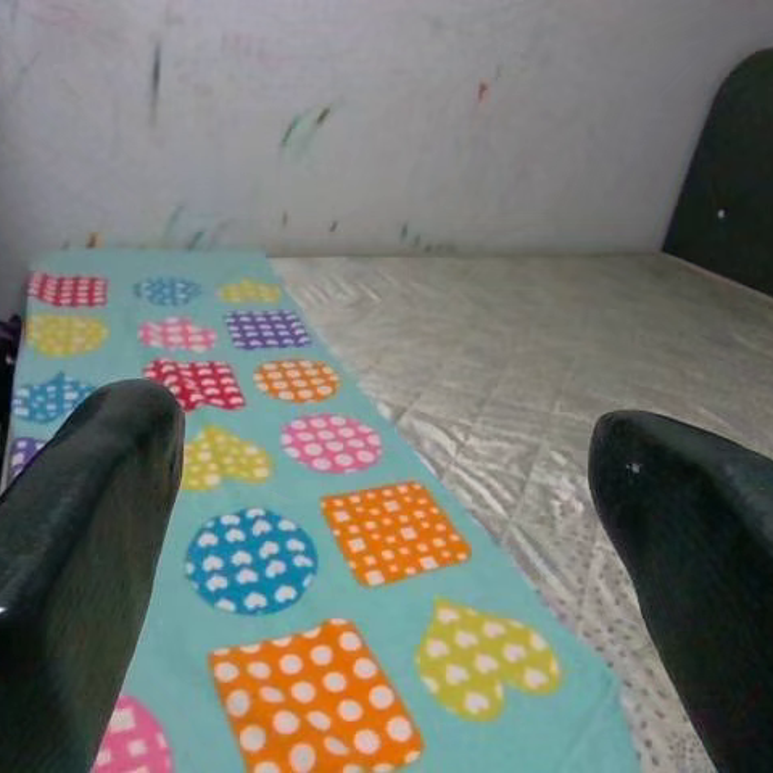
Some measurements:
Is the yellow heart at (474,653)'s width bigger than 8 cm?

Yes

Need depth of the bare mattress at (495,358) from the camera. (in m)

Approximately 1.136 m.

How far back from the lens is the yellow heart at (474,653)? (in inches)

About 22.9 in.

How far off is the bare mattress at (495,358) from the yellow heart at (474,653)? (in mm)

Around 637 mm, point to point.

